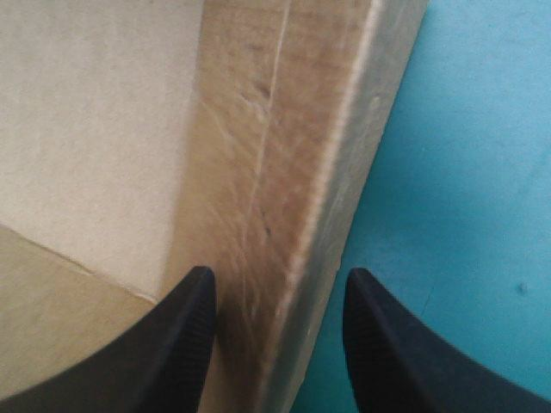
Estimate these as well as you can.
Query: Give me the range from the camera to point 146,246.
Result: From the lens, point 146,246 is about 21.8 centimetres away.
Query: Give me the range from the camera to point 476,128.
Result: From the lens, point 476,128 is about 17.1 centimetres away.
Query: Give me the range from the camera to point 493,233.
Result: From the lens, point 493,233 is about 17.4 centimetres away.
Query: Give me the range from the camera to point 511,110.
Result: From the lens, point 511,110 is about 16.6 centimetres away.
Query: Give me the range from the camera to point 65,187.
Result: From the lens, point 65,187 is about 22.7 centimetres away.
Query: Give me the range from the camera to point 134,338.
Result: From the lens, point 134,338 is about 8.1 centimetres away.
